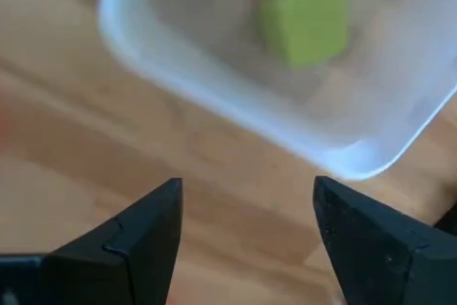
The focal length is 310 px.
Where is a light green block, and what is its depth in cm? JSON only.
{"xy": [304, 10], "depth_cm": 14.9}
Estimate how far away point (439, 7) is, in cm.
17.6
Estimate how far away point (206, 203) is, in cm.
20.5
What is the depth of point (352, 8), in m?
0.166
